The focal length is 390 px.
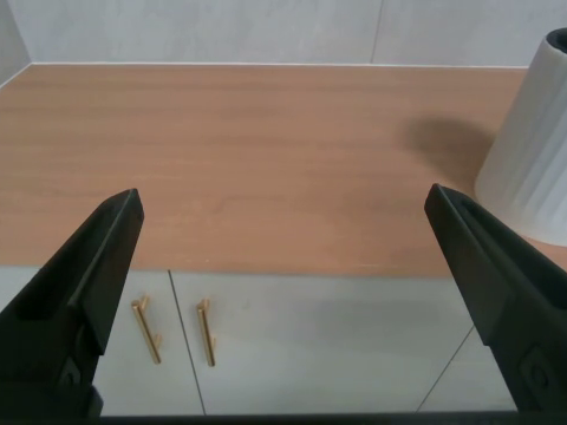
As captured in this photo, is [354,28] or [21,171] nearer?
[21,171]

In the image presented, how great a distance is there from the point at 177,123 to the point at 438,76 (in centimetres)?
56.8

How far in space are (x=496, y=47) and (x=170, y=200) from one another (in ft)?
2.61

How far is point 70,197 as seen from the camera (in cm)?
49.5

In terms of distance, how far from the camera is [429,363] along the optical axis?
60.3 centimetres

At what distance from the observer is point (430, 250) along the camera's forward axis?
0.45m

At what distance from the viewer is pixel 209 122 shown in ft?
2.15

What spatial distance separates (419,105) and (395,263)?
0.41 m

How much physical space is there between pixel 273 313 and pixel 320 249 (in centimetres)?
10.6

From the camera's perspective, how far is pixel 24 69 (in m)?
0.82

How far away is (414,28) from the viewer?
831 mm

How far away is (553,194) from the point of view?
1.371 feet

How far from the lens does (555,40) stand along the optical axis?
0.40m

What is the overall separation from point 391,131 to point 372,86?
0.19m

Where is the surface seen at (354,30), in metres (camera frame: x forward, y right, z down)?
(0.829, 0.151, -0.392)

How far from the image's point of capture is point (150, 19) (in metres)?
0.80

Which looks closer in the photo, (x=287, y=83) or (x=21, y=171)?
(x=21, y=171)

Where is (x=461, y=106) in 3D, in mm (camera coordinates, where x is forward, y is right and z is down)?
(729, 328, -196)

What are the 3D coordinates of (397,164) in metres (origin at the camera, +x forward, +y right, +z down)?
(0.577, 0.167, -0.071)

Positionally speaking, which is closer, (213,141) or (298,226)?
(298,226)

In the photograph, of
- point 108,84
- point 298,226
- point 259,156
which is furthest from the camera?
point 108,84

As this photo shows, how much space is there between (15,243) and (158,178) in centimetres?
19.4

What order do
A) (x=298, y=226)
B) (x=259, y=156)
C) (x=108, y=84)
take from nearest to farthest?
(x=298, y=226) < (x=259, y=156) < (x=108, y=84)
